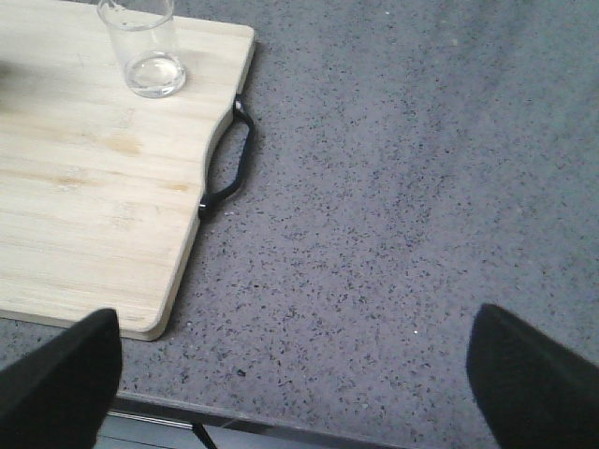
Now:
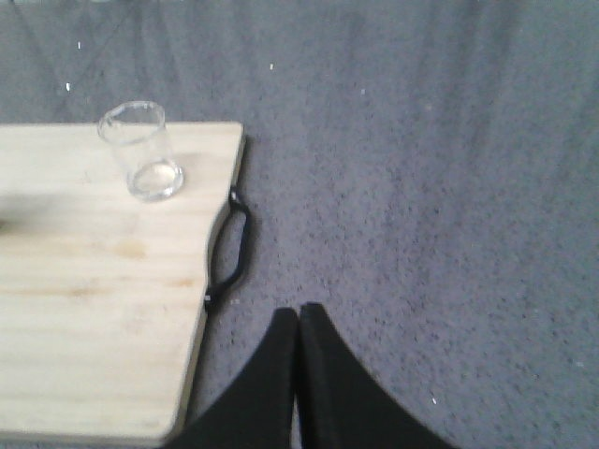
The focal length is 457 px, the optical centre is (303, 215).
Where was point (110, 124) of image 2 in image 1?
[112, 6]
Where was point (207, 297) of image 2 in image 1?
[201, 205]
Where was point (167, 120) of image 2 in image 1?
[174, 11]
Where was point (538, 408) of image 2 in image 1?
hidden
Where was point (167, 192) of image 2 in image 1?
[166, 89]
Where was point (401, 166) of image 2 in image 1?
[417, 99]
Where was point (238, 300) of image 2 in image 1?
[232, 212]
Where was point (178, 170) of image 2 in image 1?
[180, 68]
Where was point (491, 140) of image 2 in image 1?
[514, 86]
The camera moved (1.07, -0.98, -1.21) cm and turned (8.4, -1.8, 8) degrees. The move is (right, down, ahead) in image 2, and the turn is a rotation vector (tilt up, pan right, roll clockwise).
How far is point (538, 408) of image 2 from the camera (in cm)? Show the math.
In image 1: hidden, so can't triangulate
Depth ≈ 25.7 cm
